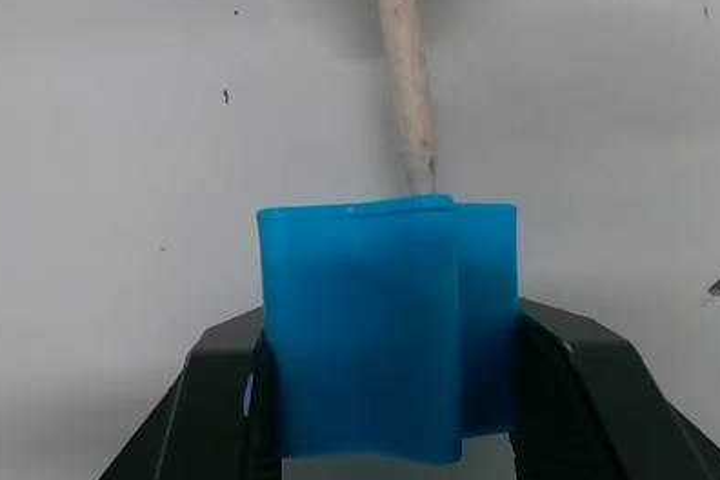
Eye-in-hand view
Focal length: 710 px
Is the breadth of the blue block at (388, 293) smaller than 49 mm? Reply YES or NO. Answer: YES.
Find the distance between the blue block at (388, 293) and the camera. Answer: Approx. 0.08 m.
